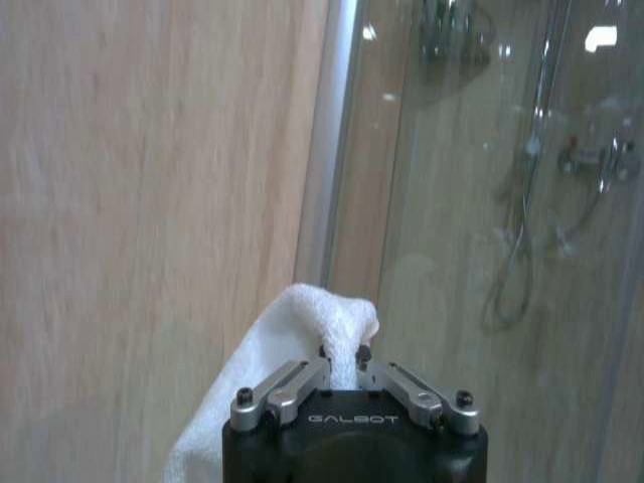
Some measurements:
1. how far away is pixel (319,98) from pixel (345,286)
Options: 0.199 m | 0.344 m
0.199 m
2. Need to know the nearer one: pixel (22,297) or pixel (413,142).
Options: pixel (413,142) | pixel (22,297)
pixel (22,297)
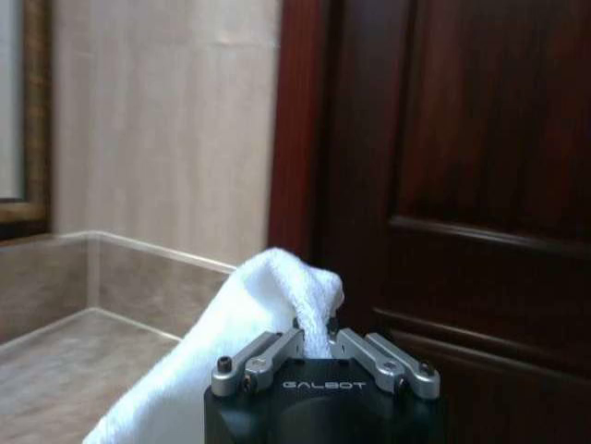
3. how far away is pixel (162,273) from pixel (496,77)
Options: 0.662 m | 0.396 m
0.662 m
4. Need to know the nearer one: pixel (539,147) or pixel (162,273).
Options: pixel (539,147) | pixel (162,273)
pixel (539,147)
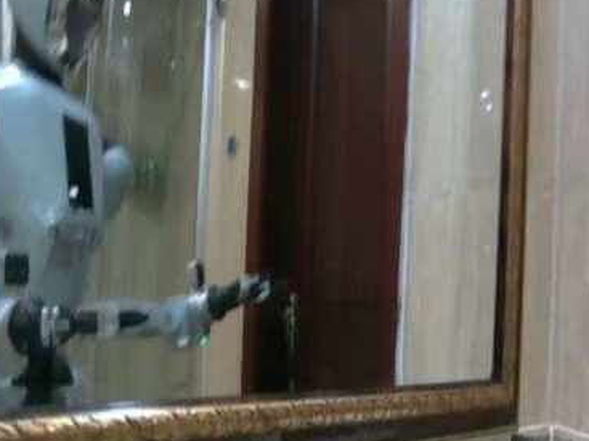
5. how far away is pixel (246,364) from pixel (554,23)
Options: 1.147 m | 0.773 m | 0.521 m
1.147 m
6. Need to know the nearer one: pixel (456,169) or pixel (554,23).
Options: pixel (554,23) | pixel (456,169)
pixel (554,23)
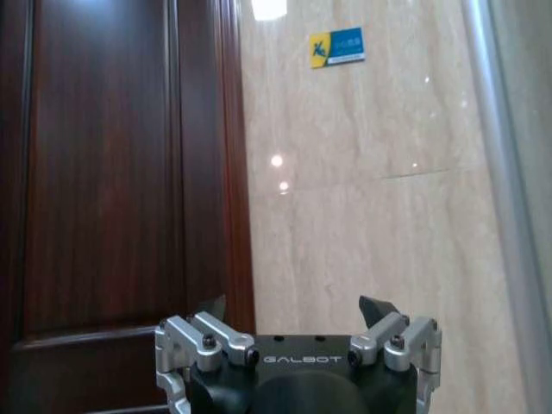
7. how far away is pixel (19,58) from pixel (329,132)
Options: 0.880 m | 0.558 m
0.880 m
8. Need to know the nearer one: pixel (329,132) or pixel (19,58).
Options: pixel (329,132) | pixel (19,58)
pixel (329,132)
